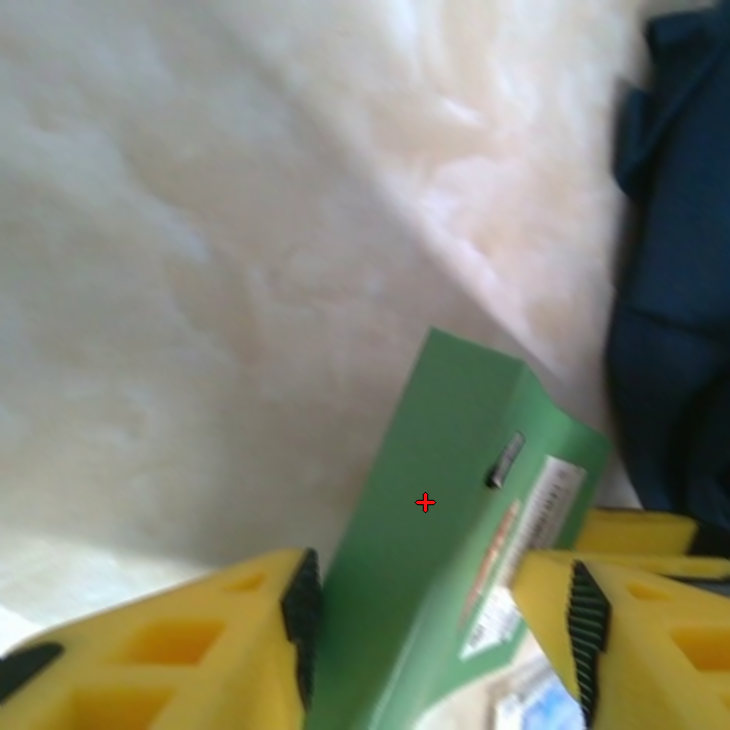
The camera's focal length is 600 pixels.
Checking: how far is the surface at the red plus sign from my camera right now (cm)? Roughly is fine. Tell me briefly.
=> 9 cm from the camera.
